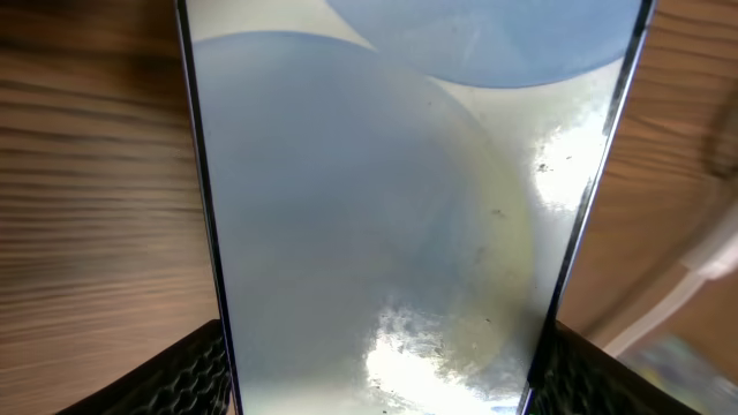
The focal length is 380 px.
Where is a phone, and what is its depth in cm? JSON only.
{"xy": [404, 120], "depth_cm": 6.5}
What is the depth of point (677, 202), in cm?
32.9
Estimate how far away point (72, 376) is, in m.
0.151
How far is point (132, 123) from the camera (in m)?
0.103
